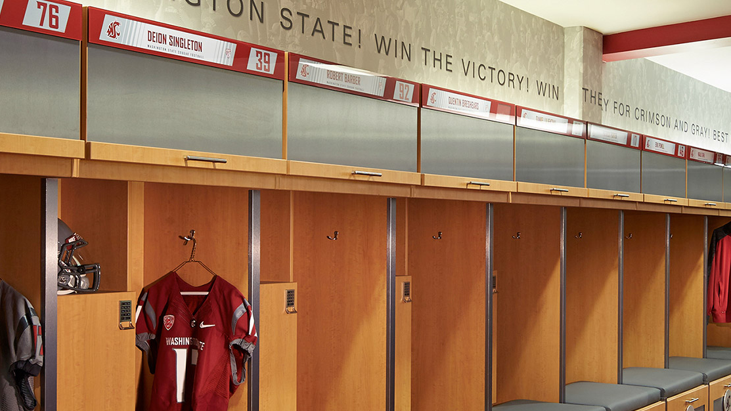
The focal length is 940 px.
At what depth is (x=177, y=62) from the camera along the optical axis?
9.03 feet

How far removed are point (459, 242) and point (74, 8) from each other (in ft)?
7.53

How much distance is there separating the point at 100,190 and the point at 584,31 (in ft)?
12.4

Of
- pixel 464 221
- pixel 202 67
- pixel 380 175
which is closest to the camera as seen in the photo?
pixel 202 67

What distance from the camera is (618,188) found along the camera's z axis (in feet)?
16.6

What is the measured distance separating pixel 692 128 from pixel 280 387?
213 inches

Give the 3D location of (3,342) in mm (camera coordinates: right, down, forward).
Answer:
(-921, 357, 2480)

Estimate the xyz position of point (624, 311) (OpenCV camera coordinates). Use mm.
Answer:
(1671, 682, 5904)

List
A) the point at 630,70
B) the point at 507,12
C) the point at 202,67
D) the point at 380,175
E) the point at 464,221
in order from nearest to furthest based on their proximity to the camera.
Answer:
the point at 202,67
the point at 380,175
the point at 464,221
the point at 507,12
the point at 630,70

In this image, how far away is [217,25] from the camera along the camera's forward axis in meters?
3.64

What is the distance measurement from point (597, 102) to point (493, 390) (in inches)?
90.6

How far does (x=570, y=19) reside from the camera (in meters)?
5.78

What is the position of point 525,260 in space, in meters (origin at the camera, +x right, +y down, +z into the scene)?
(0.87, 0.30, 5.02)

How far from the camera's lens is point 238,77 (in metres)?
2.92

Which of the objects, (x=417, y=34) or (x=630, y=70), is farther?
(x=630, y=70)

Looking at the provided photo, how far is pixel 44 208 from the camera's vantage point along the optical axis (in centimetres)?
248

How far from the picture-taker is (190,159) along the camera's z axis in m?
2.72

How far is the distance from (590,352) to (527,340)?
70 cm

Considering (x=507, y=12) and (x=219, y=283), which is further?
(x=507, y=12)

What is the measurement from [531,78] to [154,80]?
3.39 metres

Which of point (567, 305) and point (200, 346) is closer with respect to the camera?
point (200, 346)

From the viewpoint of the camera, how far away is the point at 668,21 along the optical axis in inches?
227

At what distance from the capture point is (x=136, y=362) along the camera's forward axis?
3.05m
